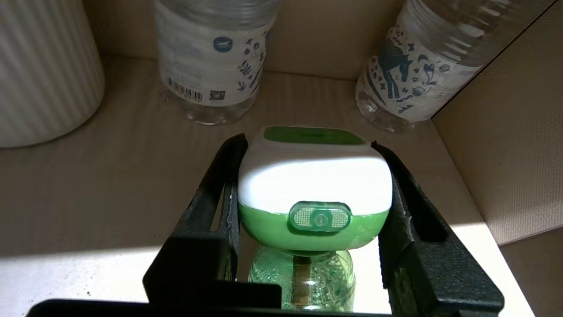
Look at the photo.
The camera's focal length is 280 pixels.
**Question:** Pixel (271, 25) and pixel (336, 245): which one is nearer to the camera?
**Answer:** Pixel (336, 245).

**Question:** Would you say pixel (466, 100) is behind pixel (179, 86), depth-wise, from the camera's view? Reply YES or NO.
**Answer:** YES.

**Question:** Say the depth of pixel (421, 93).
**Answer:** 8.6 in.

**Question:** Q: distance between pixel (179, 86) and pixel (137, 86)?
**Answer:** 2.1 in.

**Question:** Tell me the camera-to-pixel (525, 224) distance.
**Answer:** 7.7 in.

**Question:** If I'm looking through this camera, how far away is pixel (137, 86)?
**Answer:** 8.5 in.

